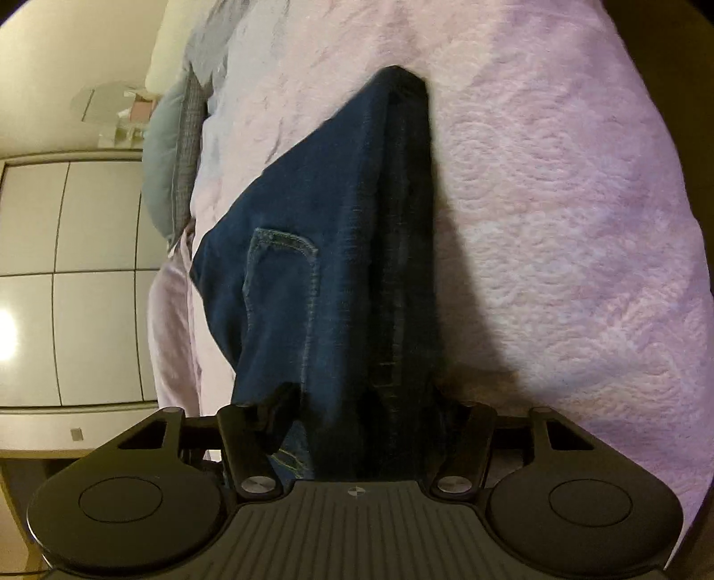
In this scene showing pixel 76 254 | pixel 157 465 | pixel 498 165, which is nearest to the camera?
pixel 157 465

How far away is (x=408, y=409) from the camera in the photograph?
10.4 cm

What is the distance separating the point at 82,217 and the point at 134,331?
85.0 centimetres

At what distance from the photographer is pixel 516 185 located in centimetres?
10.0

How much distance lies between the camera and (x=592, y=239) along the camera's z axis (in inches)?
3.16

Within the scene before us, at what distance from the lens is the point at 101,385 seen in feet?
5.409

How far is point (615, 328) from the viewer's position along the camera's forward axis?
77mm

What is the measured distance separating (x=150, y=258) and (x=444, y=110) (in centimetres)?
218.3

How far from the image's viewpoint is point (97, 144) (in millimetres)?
1537

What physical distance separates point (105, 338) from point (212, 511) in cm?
226.7

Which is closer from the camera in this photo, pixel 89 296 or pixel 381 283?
pixel 381 283

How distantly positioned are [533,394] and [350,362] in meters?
0.066

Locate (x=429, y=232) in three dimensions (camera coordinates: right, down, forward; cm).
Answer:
(3.0, -2.8, 12.4)

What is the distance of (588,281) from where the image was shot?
8.3cm

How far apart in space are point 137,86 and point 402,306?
223.4cm

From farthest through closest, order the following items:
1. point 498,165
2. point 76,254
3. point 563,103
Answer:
point 76,254
point 498,165
point 563,103

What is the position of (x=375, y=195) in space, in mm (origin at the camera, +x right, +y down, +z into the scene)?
(8, -40, 116)

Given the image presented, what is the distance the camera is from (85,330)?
159.6cm

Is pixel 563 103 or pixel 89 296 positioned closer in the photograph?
pixel 563 103

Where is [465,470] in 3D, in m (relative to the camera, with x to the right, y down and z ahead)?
(0.024, 0.035, 0.060)

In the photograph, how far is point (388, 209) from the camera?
0.384 feet

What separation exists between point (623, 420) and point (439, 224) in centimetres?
10.1

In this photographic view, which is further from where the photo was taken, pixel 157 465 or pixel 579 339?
pixel 579 339
